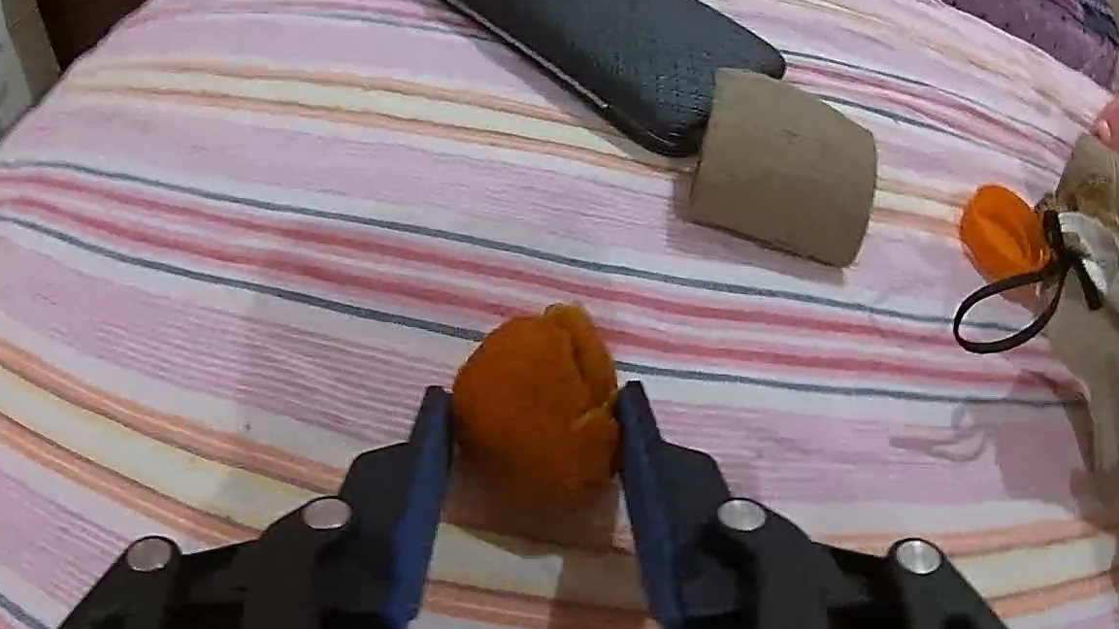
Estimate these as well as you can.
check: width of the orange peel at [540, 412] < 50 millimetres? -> Yes.
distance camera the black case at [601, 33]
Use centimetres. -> About 21.1 centimetres.
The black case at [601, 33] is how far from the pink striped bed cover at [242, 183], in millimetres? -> About 136 millimetres.
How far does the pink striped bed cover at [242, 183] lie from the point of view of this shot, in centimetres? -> About 16.9 centimetres.
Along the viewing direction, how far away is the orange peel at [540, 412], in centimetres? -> About 10.7 centimetres.
